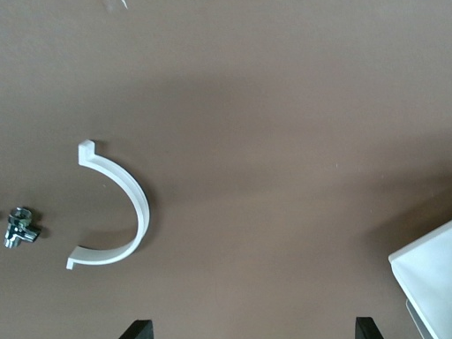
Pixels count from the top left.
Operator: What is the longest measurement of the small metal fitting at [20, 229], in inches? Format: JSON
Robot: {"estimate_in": 1.8}
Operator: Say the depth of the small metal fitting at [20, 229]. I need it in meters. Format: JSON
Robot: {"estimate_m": 0.456}
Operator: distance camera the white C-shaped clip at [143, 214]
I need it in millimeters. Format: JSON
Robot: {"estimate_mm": 451}
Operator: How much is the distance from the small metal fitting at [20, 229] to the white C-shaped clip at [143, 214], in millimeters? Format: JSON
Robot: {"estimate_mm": 170}
